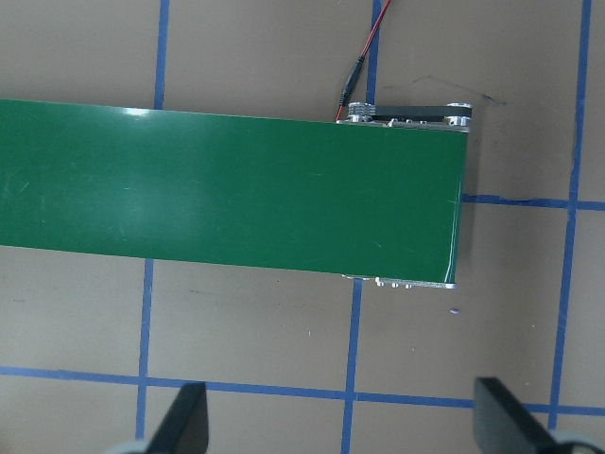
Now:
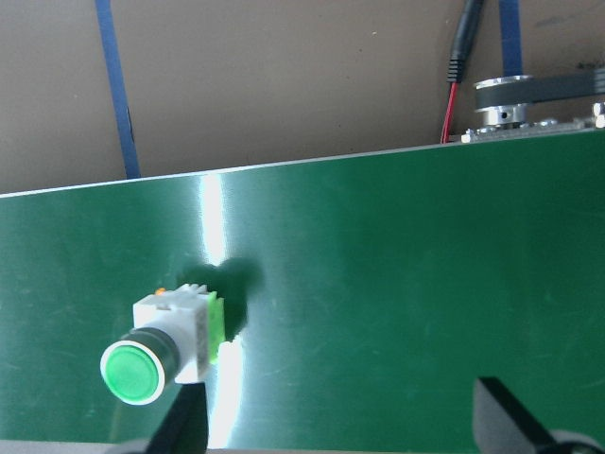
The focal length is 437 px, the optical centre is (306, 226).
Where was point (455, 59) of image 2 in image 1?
[343, 94]
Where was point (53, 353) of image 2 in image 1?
[101, 198]
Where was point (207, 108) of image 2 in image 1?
[211, 91]
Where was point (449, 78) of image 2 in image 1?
[340, 102]
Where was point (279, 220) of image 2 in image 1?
[247, 144]
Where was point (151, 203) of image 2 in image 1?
[182, 124]
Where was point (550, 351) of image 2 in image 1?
[360, 223]
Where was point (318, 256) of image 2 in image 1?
[262, 164]
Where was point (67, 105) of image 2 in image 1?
[125, 72]
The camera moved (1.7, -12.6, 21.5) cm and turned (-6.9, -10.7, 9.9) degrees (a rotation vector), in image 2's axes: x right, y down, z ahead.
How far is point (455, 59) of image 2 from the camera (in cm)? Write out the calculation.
Match in image 1: (343, 94)
Lens distortion: small
With the camera's turn undone = (343, 94) rotated by (6.9, 10.7, -9.9) degrees = (401, 17)
Parallax in x = 401 - 455 = -54 px
Pixels from centre = 401 - 306 = 95 px
Depth = (focal length · move right - pixels from centre · move ahead) / parallax = (437 · 1.7 - 95 · 21.5) / (-54) = (742.9 - 2042.5) / (-54) = -1299.6 / (-54) = 24.1 cm
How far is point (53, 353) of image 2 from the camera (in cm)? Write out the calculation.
Match in image 1: (101, 198)
Lens distortion: small
With the camera's turn undone = (101, 198) rotated by (6.9, 10.7, -9.9) degrees = (186, 175)
Parallax in y = 175 - 353 = -178 px
Pixels from centre = 175 - 226 = -51 px
Depth = (focal length · move down - pixels from centre · move ahead) / parallax = (437 · (-12.6) - (-51) · 21.5) / (-178) = (-5506.2 - (-1096.5)) / (-178) = -4409.7 / (-178) = 24.8 cm
